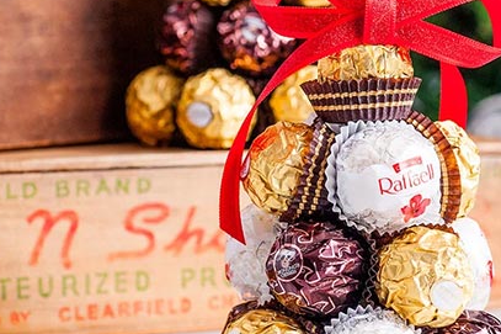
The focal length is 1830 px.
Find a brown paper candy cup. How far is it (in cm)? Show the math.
Location: (362, 99)
Endpoints: (308, 99), (414, 97)
Apparent size = √((414 - 308)² + (99 - 97)²) = 106 px
Physical size ≈ 3.2 cm
Distance = focal length · physical size / apparent size = 1830 · 3.2 / 106 = 55.2 cm
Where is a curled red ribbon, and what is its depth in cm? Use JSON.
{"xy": [367, 27], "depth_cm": 55.3}
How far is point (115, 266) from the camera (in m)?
0.660
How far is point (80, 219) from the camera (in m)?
0.652
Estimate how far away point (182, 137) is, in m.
0.698
